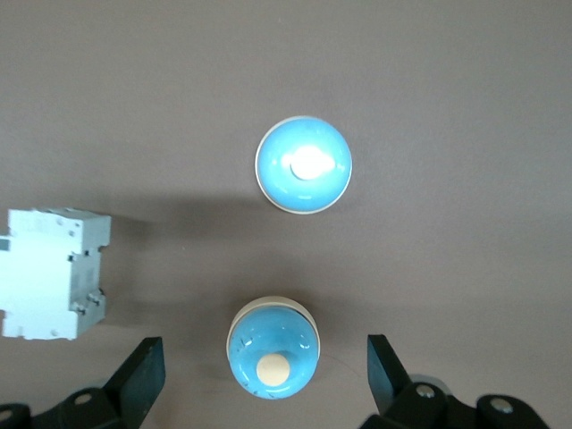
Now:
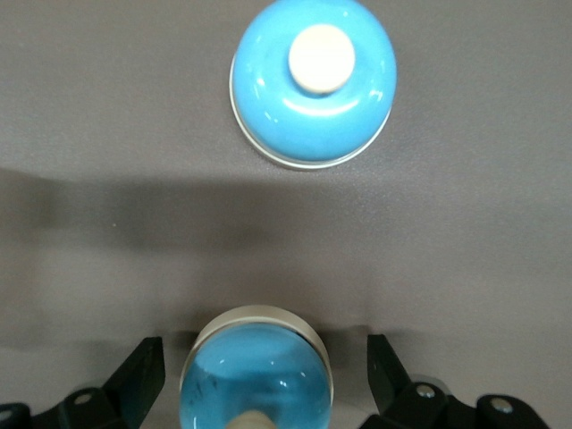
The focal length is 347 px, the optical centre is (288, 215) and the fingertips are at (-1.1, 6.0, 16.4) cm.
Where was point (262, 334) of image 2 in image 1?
[276, 312]
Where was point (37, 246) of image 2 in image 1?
[137, 261]
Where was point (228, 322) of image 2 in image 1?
[255, 306]
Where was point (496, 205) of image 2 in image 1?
[418, 231]
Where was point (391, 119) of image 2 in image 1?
[351, 181]
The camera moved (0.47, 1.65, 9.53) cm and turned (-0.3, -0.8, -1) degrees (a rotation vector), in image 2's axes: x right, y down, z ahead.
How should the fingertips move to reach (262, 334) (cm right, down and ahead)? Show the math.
Same point in image 1: (276, 312)
Lens distortion: small
Corrected for the turn = (276, 312) rotated by (0.3, 0.8, 1) degrees = (279, 310)
Parallax in y = 310 − 334 = -24 px
Pixels from centre = 310 − 215 = 95 px
Depth = (focal length × move down − pixels from centre × move ahead) / parallax = (347 × 1.65 − 95 × 9.53) / (-24) = (572.55 − 905.35) / (-24) = -332.8 / (-24) = 13.9 cm
Right of the camera = (x − centre x) × depth / focal length = (262 − 288) × 13.9 / 347 = -1.0 cm
Down from the camera = (y − centre y) × depth / focal length = (334 − 215) × 13.9 / 347 = 4.8 cm
From the fingertips = (right, down, depth) − fingertips = (-1.0, 4.8, 13.9) − (-1.1, 6.0, 16.4) = (0.1, -1.2, -2.5) cm
Between the fingers? maybe
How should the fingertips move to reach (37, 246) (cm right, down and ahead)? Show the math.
Same point in image 1: (137, 261)
Lens distortion: small
Corrected for the turn = (137, 261) rotated by (0.3, 0.8, 1) degrees = (142, 256)
Parallax in x = 142 − 37 = 105 px
Pixels from centre = 142 − 288 = -146 px
Depth = (focal length × move right − pixels from centre × move ahead) / parallax = (347 × 0.47 − (-146) × 9.53) / 105 = (163.09 − (-1391.38)) / 105 = 1554.47 / 105 = 14.8 cm
Right of the camera ≈ -10.9 cm
Down from the camera ≈ 1.3 cm
From the fingertips = (right, down, depth) − fingertips = (-10.9, 1.3, 14.8) − (-1.1, 6.0, 16.4) = (-9.8, -4.7, -1.6) cm
Between the fingers? no
